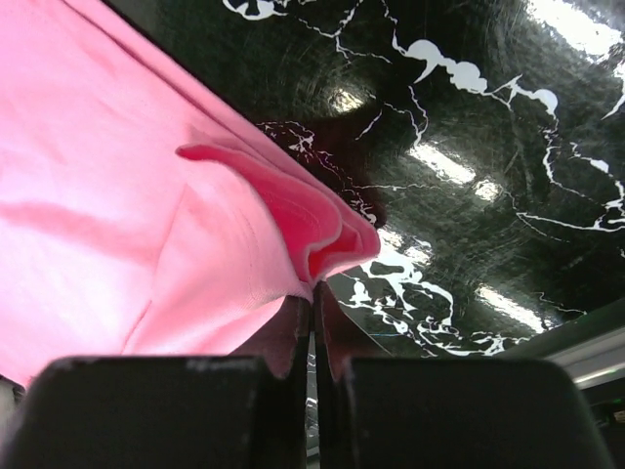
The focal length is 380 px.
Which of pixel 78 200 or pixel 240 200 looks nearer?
pixel 240 200

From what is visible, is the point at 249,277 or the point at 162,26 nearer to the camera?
the point at 162,26

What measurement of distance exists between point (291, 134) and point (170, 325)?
0.15m

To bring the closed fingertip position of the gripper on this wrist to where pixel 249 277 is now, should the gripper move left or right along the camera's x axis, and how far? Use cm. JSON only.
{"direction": "left", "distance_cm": 3.0}

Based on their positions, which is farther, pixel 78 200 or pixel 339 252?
pixel 78 200

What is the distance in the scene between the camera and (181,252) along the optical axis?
0.21 meters

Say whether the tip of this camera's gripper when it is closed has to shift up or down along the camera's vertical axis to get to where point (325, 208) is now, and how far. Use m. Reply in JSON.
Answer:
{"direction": "up", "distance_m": 0.032}

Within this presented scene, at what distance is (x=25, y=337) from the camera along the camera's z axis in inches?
15.04

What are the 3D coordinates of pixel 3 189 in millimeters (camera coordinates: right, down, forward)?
(-192, -31, 232)

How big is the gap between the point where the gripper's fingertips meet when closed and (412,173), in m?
0.06

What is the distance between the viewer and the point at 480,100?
0.420ft

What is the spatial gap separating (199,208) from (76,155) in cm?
7.3

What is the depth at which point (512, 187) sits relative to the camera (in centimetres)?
14.7

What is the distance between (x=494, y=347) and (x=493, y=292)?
48 mm

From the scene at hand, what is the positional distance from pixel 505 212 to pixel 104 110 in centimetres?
17.9

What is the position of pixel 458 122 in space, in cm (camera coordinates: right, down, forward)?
(5.1, -4.1, 13.6)

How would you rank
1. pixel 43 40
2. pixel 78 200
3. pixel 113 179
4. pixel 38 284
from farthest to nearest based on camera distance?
pixel 38 284 > pixel 78 200 > pixel 113 179 > pixel 43 40

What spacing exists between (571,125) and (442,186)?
0.155 feet

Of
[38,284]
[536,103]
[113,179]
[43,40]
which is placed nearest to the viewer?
[536,103]

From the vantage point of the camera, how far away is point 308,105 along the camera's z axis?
0.481 feet

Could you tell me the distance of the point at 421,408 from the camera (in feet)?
0.10

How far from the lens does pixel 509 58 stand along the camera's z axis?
0.386 feet

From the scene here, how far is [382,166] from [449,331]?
0.11m

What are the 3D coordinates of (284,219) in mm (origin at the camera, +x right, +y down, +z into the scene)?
(-14, -8, 167)

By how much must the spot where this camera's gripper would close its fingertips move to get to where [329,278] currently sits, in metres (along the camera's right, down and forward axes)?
(0.009, 0.003, 0.066)

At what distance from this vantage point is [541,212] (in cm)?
15.1

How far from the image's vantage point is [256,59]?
14.0cm
